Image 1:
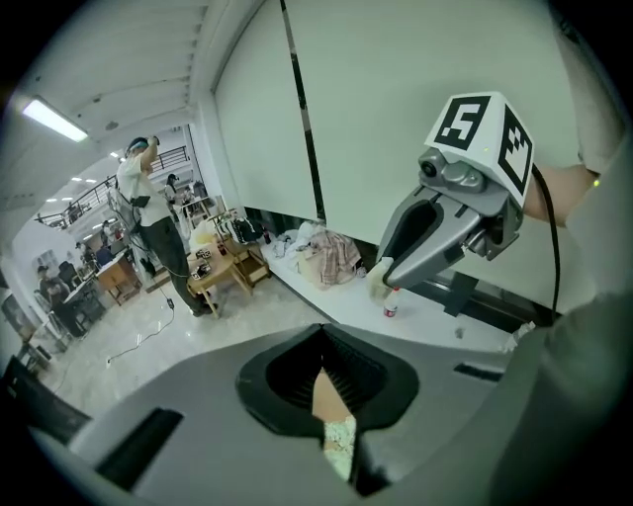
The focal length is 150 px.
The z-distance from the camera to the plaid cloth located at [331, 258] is 849 mm.
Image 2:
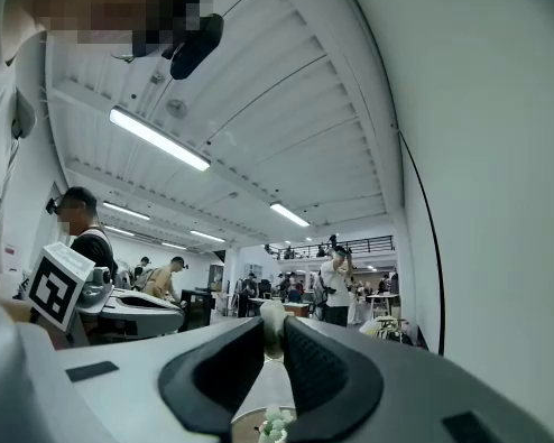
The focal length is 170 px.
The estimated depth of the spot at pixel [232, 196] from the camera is 3361 mm.
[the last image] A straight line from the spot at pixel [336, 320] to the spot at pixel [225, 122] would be 2673 mm long.
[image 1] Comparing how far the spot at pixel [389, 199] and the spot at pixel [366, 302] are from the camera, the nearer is the spot at pixel [389, 199].
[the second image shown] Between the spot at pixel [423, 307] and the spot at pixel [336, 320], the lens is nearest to the spot at pixel [423, 307].
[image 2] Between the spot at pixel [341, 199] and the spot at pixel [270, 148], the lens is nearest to the spot at pixel [270, 148].
